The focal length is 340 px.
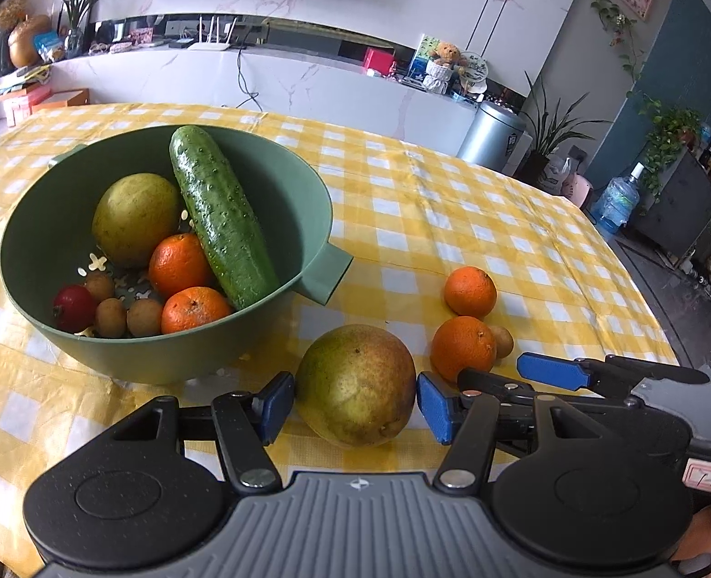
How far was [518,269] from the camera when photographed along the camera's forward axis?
0.356 metres

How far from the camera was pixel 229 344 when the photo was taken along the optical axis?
135 millimetres

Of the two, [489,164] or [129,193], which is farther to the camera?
[489,164]

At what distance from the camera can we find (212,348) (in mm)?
128

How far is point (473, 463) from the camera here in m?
0.063

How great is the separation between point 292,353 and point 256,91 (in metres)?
1.602

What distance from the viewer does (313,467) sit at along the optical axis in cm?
16.4

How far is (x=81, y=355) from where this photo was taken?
0.342ft

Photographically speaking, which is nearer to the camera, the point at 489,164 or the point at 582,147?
the point at 489,164

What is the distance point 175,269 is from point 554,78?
2303 millimetres

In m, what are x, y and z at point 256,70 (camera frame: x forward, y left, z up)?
(1.313, 0.467, 1.029)

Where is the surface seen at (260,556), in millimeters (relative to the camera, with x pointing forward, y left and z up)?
(37, 14, -39)

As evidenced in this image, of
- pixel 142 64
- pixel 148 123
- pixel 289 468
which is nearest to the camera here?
pixel 289 468

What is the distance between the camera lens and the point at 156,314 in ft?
0.561

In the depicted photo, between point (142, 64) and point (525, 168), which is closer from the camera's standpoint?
point (142, 64)

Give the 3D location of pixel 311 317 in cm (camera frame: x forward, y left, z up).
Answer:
(23.1, 3.0, -1.9)

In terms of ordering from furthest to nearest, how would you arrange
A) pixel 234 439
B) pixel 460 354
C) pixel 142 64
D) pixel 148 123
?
pixel 142 64, pixel 148 123, pixel 460 354, pixel 234 439

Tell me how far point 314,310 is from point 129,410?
0.140 meters

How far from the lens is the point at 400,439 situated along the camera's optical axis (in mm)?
187

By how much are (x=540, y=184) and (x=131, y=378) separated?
2.253 m

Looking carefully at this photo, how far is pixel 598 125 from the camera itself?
1.734 meters

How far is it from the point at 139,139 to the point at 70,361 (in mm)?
163

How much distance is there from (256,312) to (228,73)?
1660mm
